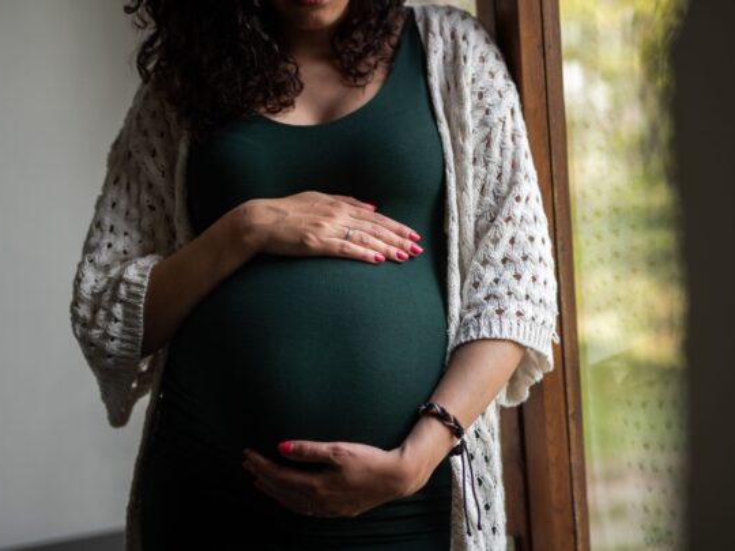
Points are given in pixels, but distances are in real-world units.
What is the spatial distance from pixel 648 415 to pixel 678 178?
346 mm

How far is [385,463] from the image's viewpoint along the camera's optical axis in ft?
3.30

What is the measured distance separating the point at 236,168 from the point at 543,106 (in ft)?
1.62

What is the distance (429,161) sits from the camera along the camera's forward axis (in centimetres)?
117

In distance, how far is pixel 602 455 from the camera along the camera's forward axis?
142 cm

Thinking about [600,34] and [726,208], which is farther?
[600,34]

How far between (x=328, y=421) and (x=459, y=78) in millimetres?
475

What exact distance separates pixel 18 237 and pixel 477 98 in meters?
1.60

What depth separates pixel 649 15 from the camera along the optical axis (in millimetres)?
1209

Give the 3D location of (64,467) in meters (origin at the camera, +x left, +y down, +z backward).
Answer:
(0.79, 0.50, -2.43)

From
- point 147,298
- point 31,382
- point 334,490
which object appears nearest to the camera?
point 334,490

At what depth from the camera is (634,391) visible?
134 centimetres

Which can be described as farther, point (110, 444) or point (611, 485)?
point (110, 444)

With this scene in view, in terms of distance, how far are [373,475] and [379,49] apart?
1.86ft

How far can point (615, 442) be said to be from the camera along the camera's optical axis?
4.56 feet

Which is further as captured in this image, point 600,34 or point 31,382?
point 31,382

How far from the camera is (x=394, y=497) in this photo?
102 cm

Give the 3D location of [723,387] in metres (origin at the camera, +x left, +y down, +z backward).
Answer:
(-0.44, 0.14, -1.12)

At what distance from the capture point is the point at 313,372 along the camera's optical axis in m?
1.08

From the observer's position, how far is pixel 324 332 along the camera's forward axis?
1090 mm

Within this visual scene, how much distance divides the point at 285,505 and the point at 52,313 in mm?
1569

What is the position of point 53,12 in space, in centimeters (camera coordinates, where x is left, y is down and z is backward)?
(82, -69, -244)

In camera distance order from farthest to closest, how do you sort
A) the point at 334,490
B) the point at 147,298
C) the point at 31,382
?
the point at 31,382 > the point at 147,298 > the point at 334,490
